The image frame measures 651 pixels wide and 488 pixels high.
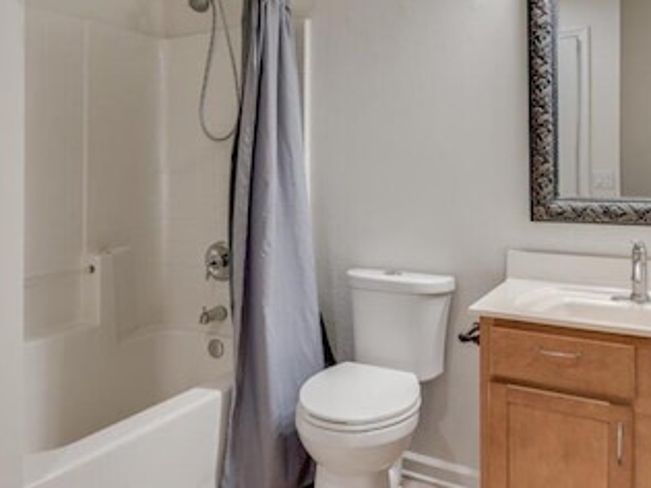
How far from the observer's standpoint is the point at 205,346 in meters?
2.85

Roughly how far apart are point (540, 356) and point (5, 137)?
1.52m

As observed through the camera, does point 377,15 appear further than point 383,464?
Yes

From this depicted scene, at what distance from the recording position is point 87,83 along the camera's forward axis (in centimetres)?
253

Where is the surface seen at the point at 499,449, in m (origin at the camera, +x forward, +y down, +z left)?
(2.01, 0.57, -0.47)

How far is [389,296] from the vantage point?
249 cm

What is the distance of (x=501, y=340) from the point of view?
1972 millimetres

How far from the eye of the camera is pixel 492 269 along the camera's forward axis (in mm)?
2518

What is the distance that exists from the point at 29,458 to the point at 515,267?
1706mm

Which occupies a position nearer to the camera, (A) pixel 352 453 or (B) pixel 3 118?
(B) pixel 3 118

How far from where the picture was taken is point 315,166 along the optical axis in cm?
276

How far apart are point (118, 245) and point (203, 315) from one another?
485 millimetres

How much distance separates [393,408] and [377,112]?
117cm

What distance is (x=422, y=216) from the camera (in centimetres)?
260

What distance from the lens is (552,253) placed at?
95.0 inches

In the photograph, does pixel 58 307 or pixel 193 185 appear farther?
pixel 193 185

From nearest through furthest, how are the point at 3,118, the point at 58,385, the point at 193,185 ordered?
the point at 3,118 < the point at 58,385 < the point at 193,185

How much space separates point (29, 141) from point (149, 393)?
125 centimetres

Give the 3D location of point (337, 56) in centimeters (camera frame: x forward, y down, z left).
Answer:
(268, -79, -5)

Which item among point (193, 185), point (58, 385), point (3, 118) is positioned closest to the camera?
point (3, 118)

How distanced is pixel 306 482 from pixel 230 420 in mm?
427

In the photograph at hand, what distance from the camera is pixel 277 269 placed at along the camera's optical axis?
2333 millimetres

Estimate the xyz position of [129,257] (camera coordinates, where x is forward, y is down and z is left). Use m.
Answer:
(2.77, 0.06, 0.88)
